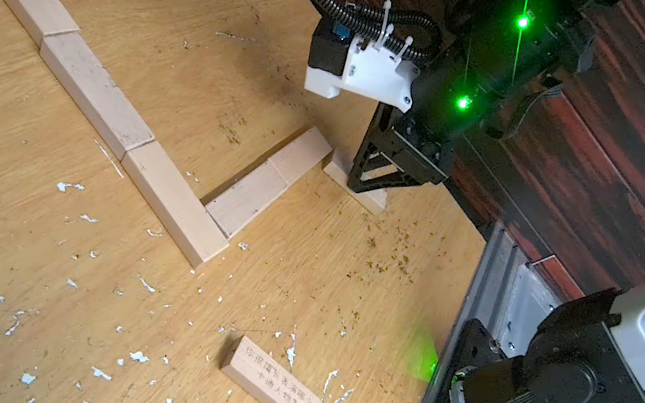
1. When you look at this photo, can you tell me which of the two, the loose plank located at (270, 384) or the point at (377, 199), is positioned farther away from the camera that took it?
the point at (377, 199)
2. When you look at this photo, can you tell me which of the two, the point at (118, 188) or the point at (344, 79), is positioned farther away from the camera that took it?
the point at (344, 79)
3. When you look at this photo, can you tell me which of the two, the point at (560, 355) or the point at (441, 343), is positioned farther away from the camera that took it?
the point at (441, 343)
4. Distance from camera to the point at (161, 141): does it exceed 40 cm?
no
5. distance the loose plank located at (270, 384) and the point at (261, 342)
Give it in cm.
roughly 3.5 cm
